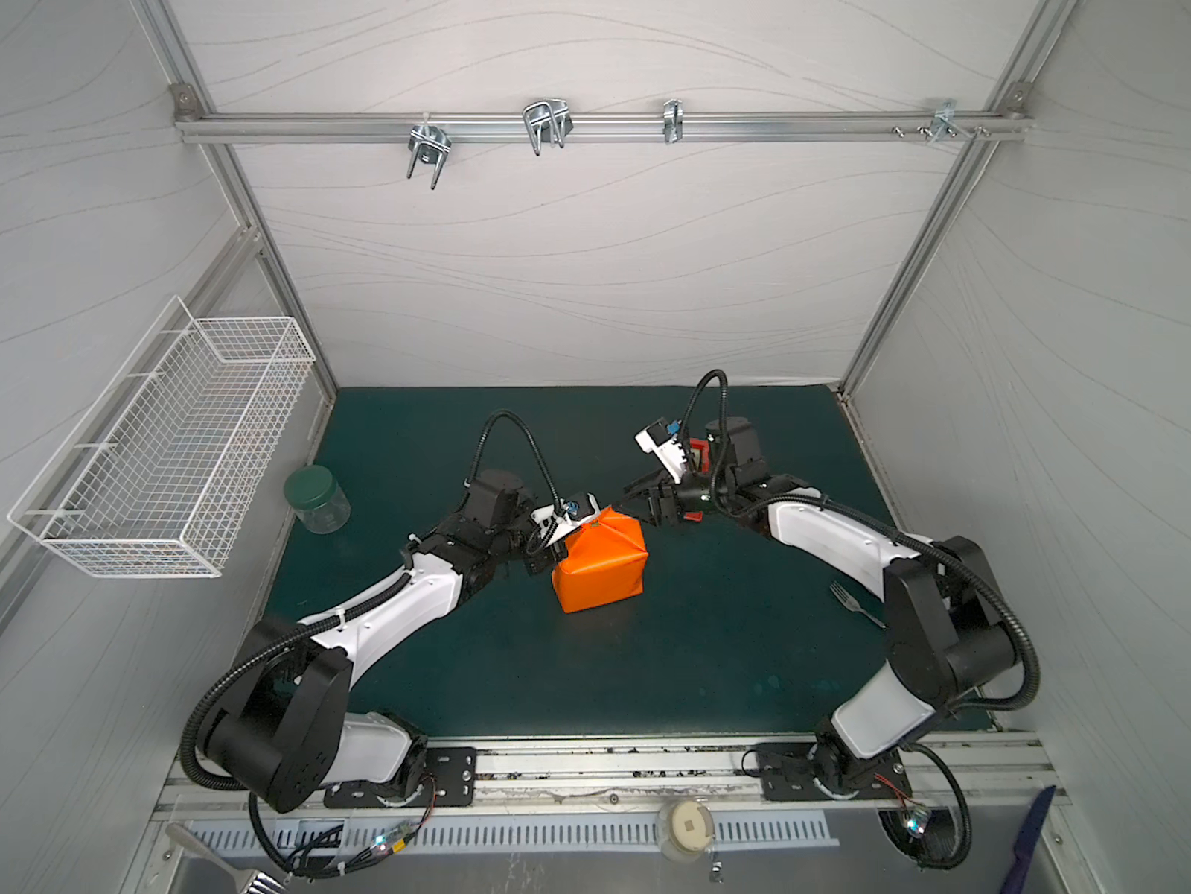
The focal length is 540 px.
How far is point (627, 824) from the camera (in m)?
0.72
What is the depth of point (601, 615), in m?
0.90
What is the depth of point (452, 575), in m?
0.60
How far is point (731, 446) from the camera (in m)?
0.71
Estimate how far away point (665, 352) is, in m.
1.21
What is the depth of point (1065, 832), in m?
0.72
